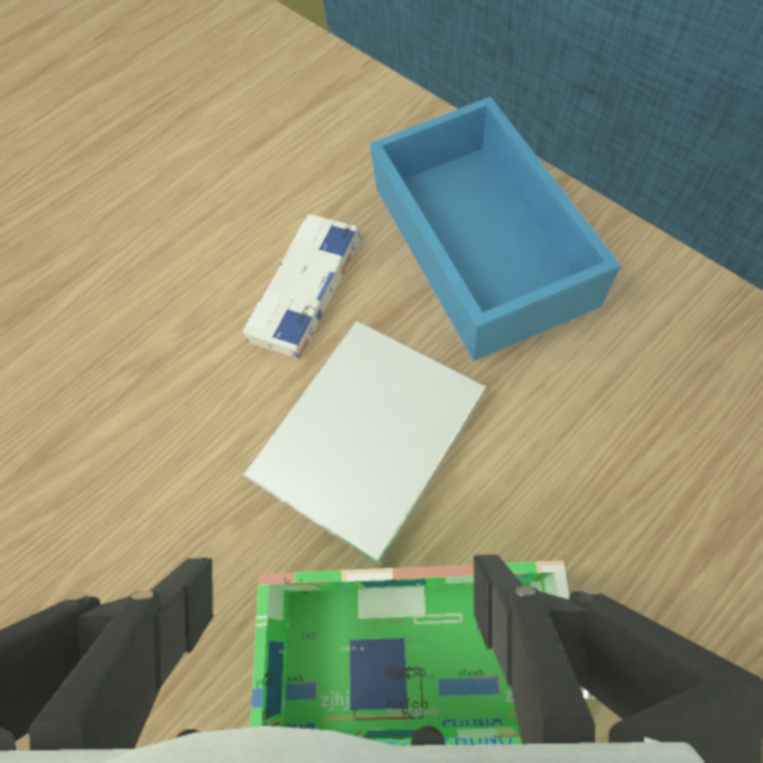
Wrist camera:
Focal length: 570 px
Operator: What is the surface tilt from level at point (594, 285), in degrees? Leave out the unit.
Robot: 90
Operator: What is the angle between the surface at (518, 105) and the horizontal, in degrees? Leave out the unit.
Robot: 90
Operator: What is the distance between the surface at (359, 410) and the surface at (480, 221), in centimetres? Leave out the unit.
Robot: 12.3
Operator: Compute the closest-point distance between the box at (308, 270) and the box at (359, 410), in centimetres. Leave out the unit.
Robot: 1.7
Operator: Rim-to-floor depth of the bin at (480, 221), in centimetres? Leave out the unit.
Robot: 2.8
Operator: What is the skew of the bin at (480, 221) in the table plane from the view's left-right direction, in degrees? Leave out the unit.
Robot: 67
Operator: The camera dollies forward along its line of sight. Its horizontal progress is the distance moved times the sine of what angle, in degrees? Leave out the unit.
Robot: 26
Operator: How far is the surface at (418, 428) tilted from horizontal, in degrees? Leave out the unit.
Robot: 0
